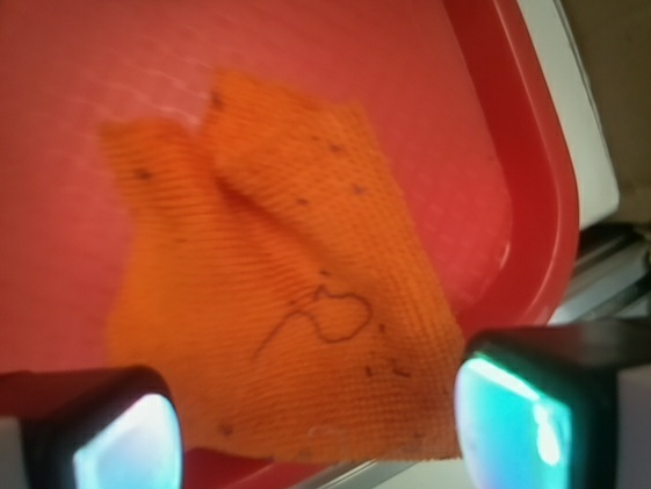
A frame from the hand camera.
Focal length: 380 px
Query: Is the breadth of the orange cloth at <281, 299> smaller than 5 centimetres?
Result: no
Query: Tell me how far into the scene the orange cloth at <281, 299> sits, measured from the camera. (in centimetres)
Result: 9.9 centimetres
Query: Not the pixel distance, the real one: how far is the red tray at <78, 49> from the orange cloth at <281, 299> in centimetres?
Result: 9.4 centimetres
